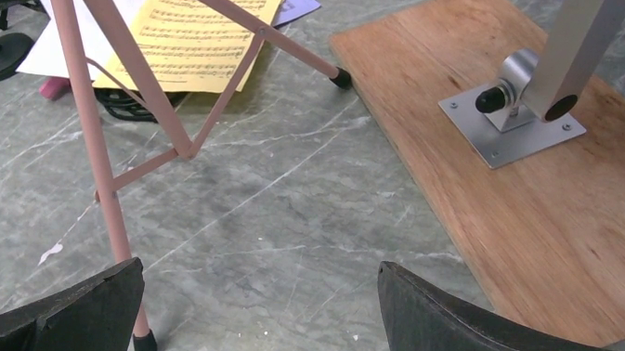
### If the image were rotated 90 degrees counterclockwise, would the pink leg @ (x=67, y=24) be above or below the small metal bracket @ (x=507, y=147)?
Below.

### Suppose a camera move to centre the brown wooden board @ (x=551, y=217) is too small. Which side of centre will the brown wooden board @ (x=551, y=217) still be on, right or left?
Right.

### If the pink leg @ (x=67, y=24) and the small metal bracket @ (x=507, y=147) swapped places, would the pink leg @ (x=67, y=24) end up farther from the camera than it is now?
Yes.

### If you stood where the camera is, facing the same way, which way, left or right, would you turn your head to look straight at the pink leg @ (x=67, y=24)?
Left.

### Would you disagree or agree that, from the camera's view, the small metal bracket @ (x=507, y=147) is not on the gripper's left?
Agree.

